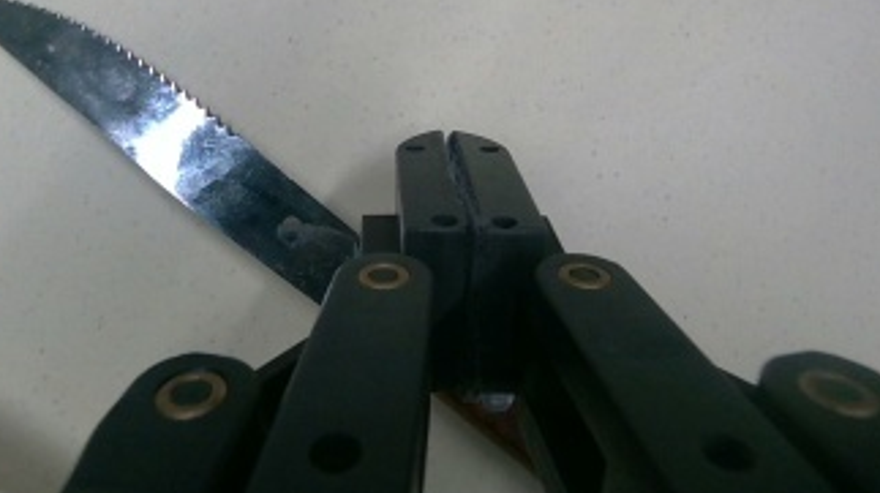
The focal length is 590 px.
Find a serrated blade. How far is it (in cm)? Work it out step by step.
Location: (156, 132)
Opposite edges: (127, 157), (180, 91)
Size in pixels = √((180 - 127)² + (157 - 91)²) = 85 px
Actual size ≈ 1.5 cm
Distance from the camera = focal length × actual size / size in pixels = 590 × 1.5 / 85 = 10.4 cm
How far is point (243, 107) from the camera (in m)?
0.107
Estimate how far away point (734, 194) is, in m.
0.116
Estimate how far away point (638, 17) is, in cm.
11.8
